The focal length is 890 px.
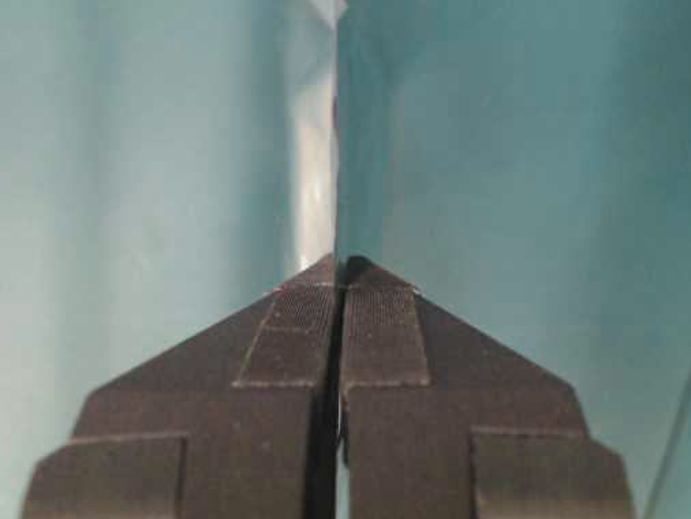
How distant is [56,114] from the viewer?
267 millimetres

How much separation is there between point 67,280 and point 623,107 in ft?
0.608

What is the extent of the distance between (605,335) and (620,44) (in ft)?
0.328

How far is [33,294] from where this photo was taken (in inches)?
11.67

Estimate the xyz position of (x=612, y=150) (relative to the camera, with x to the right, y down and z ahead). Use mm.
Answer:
(82, -33, 273)

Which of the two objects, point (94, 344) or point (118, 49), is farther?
point (94, 344)

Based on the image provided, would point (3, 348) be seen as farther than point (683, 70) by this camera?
Yes

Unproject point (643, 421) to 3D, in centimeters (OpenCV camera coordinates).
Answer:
(10.8, 5.9, 32.0)

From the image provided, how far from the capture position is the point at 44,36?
0.839 ft

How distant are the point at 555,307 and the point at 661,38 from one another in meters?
0.093

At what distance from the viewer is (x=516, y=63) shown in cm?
26.0

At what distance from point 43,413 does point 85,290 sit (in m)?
0.055

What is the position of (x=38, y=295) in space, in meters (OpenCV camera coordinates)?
(-0.102, 0.012, 0.297)

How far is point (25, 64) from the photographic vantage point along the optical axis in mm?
259

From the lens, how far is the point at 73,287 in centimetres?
29.5

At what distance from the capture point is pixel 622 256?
0.289 meters

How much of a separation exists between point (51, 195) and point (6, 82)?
37 mm

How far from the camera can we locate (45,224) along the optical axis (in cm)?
28.4

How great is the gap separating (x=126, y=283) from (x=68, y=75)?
0.071 m

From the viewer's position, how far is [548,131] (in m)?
0.270
